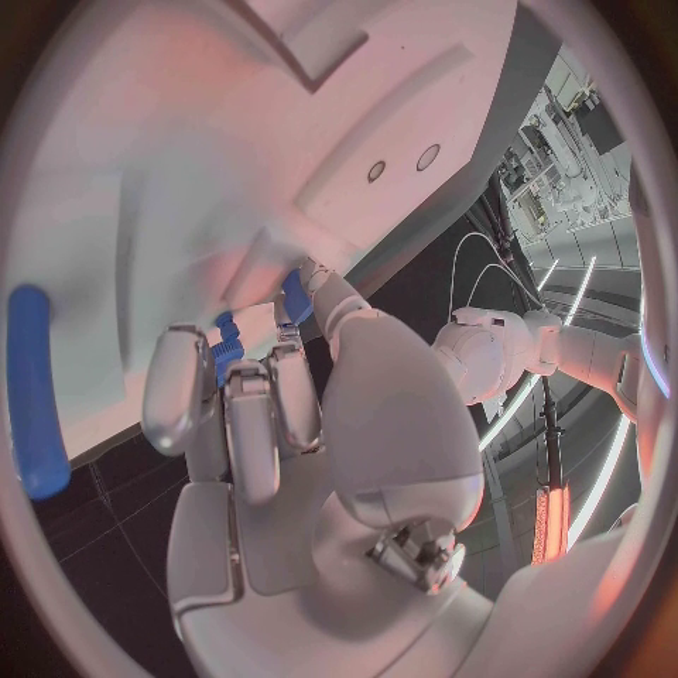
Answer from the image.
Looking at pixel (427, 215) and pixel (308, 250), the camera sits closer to pixel (308, 250).
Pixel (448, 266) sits 628 mm from the camera.
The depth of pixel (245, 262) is 97 mm.
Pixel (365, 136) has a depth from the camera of 67 mm.
